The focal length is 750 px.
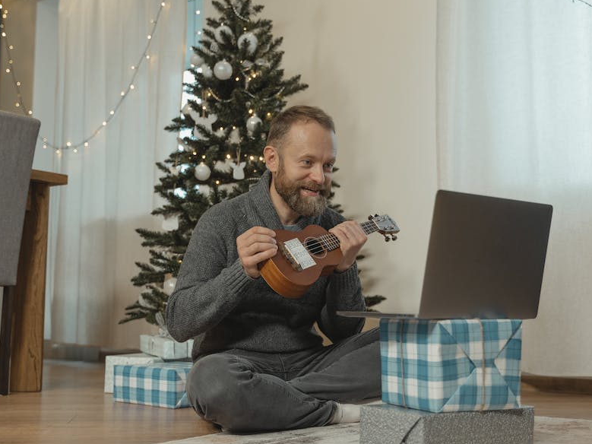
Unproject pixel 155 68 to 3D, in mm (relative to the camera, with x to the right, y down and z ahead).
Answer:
(-743, -813, 3991)

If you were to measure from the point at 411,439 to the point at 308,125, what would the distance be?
0.86 m

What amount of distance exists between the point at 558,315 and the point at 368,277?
2.90 feet

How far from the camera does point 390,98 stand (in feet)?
10.7

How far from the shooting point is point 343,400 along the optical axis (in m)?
1.78

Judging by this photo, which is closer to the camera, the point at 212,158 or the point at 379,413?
the point at 379,413

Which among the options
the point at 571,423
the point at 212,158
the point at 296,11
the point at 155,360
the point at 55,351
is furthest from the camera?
the point at 55,351

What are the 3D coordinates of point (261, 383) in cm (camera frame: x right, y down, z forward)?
(-7, 34, 160)

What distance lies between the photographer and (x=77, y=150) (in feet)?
14.5

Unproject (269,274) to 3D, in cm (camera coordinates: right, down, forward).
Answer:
(-6, 11, 162)

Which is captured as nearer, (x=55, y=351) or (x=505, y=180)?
(x=505, y=180)

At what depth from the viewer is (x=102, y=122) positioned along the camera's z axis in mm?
4313

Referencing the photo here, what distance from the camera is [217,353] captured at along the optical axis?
1701 mm

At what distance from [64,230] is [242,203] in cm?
274

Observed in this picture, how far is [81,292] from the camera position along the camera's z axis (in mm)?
4232

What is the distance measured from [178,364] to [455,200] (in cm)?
141

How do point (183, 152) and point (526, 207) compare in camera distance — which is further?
point (183, 152)

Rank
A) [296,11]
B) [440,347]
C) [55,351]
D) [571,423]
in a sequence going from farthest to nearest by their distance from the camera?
[55,351]
[296,11]
[571,423]
[440,347]

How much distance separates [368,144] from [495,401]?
2.10 meters

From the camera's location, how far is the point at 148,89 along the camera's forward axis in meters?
4.07

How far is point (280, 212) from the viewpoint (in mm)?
1932

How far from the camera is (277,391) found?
5.32 feet

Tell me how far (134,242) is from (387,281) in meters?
1.55
